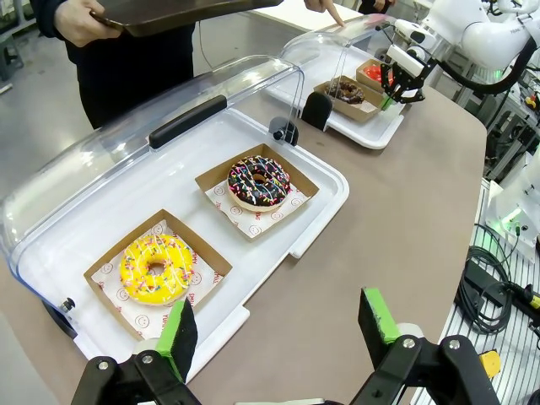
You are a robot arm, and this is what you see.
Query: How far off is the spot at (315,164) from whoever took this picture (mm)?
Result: Roughly 507 mm from the viewpoint.
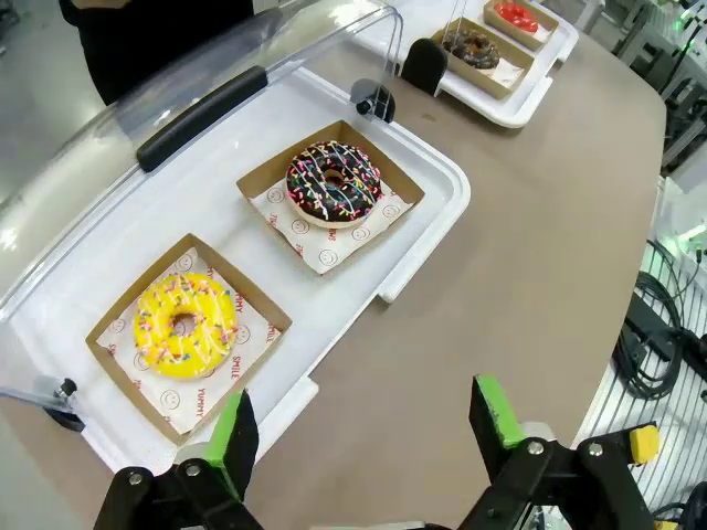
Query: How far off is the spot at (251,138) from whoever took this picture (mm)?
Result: Roughly 430 mm from the viewpoint.
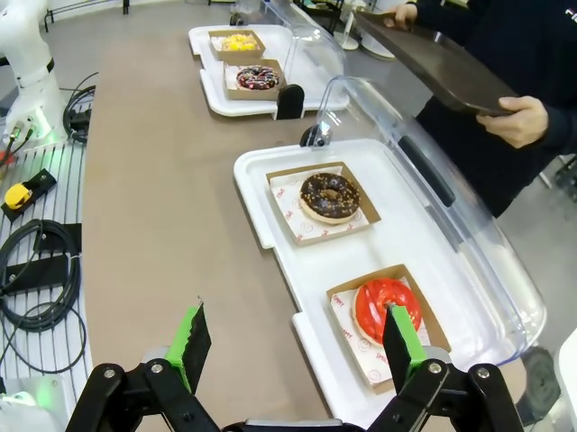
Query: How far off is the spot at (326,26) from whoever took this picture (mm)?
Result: Roughly 2802 mm from the viewpoint.
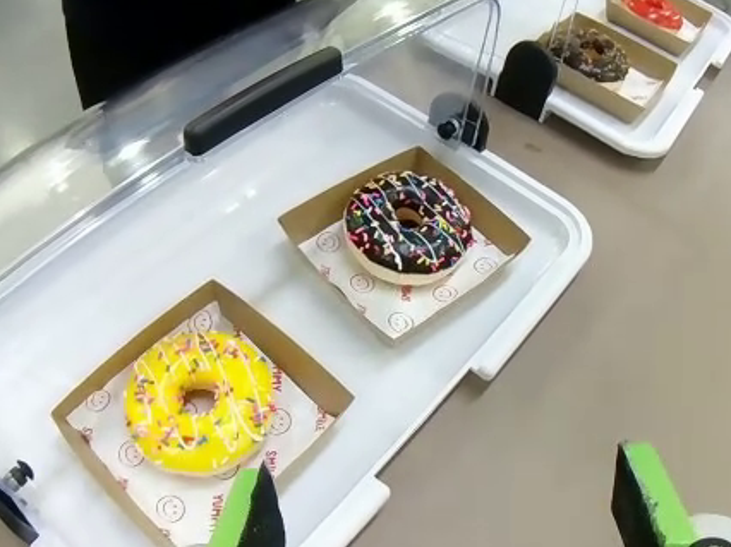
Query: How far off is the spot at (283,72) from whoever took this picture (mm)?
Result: Roughly 281 mm from the viewpoint.
